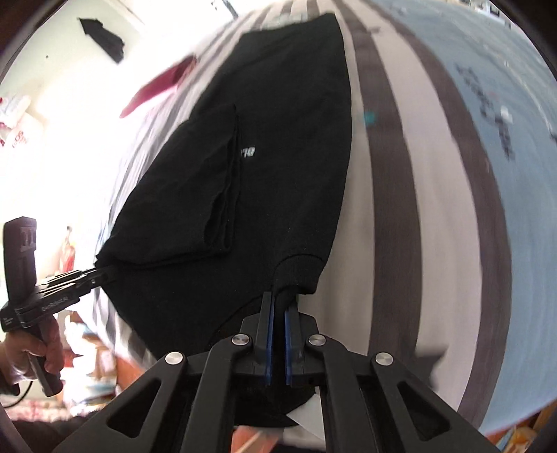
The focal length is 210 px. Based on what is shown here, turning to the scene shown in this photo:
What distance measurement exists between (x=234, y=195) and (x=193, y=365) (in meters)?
0.167

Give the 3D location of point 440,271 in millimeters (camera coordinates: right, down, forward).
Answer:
(123, 23, 129)

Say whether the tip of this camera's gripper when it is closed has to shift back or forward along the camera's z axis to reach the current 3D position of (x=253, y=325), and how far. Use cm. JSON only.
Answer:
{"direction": "back", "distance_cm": 3.9}

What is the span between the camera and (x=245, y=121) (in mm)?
233

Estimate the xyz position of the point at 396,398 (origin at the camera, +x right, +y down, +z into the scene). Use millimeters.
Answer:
(35, 48, 45)

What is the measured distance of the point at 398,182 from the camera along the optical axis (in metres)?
0.159

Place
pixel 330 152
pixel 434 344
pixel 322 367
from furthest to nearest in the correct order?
1. pixel 330 152
2. pixel 434 344
3. pixel 322 367

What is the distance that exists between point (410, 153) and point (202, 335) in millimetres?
252

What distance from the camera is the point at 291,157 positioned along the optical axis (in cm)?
19.8

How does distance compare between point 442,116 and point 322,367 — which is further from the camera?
point 442,116

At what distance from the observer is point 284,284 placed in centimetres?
11.8

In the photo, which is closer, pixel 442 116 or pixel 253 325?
pixel 253 325

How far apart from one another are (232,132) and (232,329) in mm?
211

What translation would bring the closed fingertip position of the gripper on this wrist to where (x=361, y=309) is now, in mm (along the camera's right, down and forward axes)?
(60, 15, 18)

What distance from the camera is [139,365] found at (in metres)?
0.221

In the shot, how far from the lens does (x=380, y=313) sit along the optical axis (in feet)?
0.462

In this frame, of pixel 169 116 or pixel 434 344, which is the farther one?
pixel 169 116

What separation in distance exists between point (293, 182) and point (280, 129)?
0.075m

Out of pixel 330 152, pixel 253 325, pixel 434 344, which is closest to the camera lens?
pixel 253 325

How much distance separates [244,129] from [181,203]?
115mm

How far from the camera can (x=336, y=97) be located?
201 millimetres

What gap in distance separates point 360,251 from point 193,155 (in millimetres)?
205

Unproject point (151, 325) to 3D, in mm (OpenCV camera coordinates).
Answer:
(-123, 82, 170)

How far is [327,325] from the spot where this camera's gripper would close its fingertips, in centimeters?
5.2

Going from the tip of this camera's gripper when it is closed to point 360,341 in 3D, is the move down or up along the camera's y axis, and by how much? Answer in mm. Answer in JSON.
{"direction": "down", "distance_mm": 39}

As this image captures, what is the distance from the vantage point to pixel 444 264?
12.8 cm

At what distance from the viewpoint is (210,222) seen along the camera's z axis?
0.194 meters
